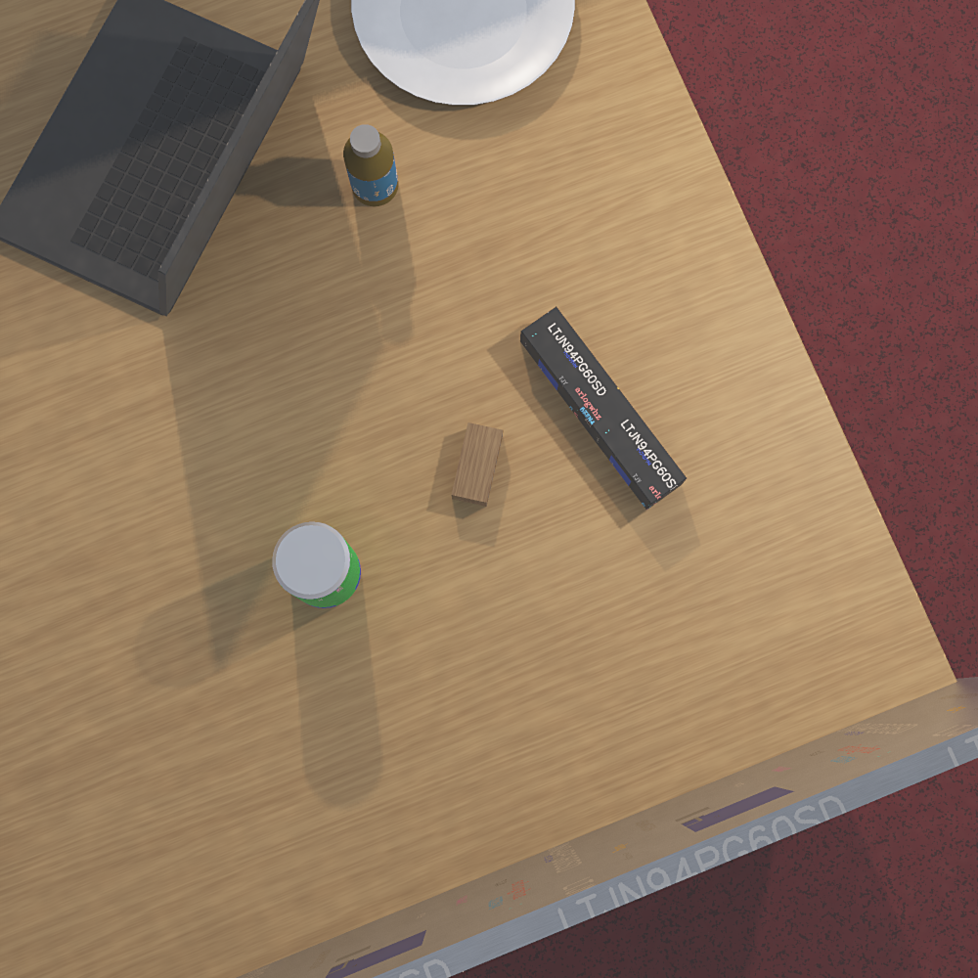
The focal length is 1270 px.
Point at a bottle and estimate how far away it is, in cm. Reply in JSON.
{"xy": [371, 166], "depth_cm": 129.8}
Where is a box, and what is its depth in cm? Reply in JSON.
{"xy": [601, 408], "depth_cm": 130.2}
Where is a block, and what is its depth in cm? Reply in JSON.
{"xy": [477, 465], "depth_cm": 130.5}
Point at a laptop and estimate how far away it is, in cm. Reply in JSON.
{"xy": [150, 148], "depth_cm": 138.2}
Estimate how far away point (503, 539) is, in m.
1.32
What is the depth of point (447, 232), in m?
1.38
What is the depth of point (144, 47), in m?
1.40
